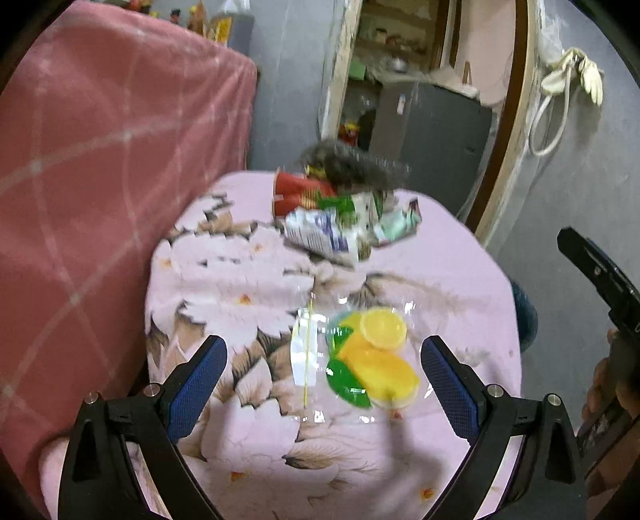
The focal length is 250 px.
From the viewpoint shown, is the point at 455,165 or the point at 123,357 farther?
the point at 455,165

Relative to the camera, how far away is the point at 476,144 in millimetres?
967

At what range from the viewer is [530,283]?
0.70 meters

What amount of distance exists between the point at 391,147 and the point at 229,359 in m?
1.25

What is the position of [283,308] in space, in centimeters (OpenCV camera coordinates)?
(-3.1, 3.2, 19.9)

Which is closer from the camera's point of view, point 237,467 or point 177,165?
point 237,467

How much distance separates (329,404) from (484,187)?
1.08 metres

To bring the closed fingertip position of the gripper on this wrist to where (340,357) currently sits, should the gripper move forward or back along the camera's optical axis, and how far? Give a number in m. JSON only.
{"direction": "forward", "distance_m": 0.039}

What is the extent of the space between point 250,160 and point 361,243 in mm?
609

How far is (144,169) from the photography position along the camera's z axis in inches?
7.48

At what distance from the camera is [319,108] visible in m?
0.60

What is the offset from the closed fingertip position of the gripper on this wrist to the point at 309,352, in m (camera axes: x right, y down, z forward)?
(-0.008, 0.025, 0.040)

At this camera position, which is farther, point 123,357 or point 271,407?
point 123,357

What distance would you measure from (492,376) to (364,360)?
12.2 cm

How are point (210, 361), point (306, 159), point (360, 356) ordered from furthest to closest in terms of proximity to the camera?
1. point (306, 159)
2. point (360, 356)
3. point (210, 361)

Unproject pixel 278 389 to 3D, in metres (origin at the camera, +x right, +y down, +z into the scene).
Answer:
(-0.028, 0.077, 0.144)

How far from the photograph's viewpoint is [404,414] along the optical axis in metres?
0.14

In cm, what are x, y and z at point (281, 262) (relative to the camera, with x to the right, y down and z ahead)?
(-3.7, -0.7, 23.1)

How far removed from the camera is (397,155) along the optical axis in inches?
41.24

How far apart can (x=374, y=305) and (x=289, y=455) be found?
143 millimetres

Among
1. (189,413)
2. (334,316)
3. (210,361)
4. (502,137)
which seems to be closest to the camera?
(189,413)

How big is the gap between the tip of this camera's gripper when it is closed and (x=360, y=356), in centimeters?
5.8

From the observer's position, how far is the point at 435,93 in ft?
2.68

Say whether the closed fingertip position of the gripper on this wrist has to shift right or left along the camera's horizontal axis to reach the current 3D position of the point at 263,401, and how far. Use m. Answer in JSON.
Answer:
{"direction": "left", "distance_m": 0.036}

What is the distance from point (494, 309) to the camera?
231 millimetres

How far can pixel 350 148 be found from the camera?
25.7 cm

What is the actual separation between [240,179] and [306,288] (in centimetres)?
30.4
